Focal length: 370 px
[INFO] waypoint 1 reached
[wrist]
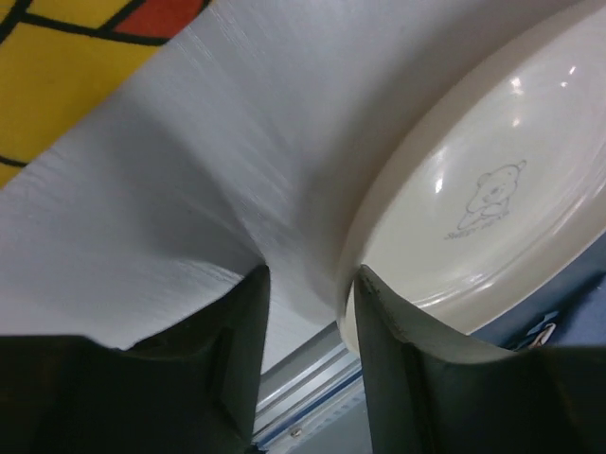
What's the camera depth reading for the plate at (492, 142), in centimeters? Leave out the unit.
15.2
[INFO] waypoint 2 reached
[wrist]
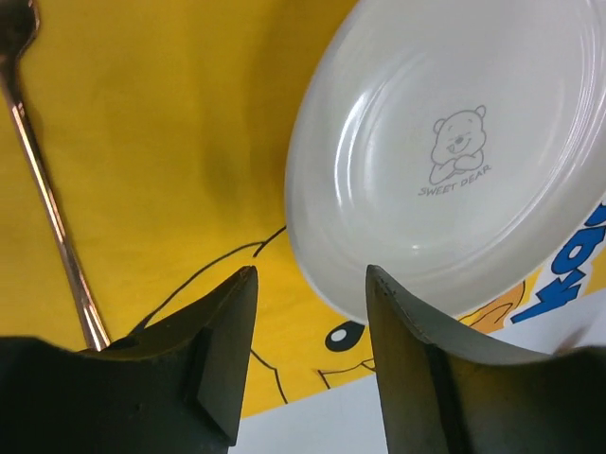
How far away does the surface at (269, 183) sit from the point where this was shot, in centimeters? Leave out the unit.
16.3
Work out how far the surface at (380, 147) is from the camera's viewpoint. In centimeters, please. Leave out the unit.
17.1
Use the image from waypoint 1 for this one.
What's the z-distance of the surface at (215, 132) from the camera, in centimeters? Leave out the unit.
9.7
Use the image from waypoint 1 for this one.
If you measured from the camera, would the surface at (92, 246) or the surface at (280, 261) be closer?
surface at (92, 246)
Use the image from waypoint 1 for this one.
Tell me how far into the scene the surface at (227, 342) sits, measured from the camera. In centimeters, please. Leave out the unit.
7.7
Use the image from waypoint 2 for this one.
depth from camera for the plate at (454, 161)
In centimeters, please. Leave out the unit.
19.1
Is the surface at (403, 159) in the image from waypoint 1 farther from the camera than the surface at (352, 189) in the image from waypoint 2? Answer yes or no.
No.
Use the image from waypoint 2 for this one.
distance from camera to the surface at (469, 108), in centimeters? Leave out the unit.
17.6
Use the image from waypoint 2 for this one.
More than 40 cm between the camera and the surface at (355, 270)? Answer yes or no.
No.
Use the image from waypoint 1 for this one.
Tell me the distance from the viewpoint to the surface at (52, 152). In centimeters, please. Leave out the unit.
8.2
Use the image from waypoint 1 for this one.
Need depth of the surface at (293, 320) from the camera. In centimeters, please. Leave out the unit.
18.9
